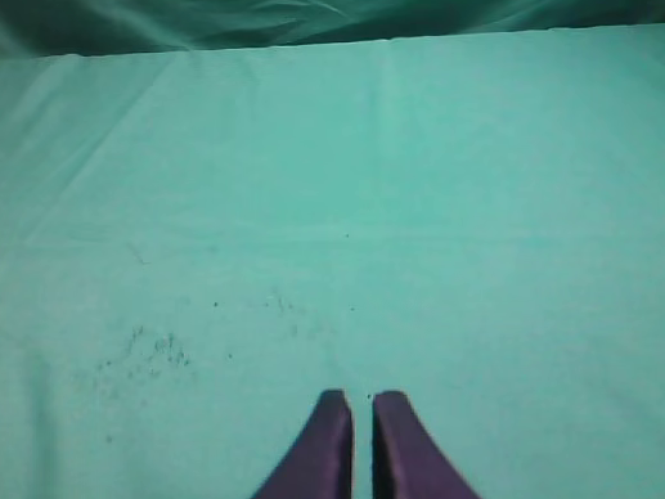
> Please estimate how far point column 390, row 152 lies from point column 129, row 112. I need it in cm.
About 25.7 centimeters.
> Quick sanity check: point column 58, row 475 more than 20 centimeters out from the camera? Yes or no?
Yes
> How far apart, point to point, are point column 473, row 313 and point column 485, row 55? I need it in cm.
34.6 centimeters
